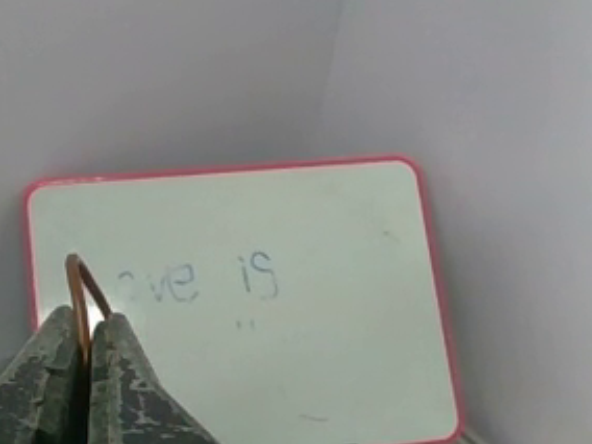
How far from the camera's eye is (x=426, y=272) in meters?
0.969

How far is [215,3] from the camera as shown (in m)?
0.900

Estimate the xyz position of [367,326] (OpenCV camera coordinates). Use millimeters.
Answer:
(68, 105, 938)

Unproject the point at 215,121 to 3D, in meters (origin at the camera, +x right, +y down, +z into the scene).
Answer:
(-0.091, -0.110, 0.991)

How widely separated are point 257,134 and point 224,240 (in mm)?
181

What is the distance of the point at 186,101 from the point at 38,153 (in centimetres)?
17.5

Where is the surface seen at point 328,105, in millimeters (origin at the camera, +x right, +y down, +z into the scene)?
(33, -137, 1083)

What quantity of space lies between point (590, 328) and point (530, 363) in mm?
89

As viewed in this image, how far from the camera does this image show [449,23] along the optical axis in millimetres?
929

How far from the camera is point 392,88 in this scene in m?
1.005

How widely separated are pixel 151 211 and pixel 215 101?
152 millimetres

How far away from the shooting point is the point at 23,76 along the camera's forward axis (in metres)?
0.792

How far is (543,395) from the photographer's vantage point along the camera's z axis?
978mm

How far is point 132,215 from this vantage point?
0.891 metres

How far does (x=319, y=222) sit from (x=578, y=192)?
0.794 feet

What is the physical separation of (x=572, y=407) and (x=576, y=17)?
0.382m

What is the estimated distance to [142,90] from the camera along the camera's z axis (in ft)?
2.944

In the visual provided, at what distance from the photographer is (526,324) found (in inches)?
38.07
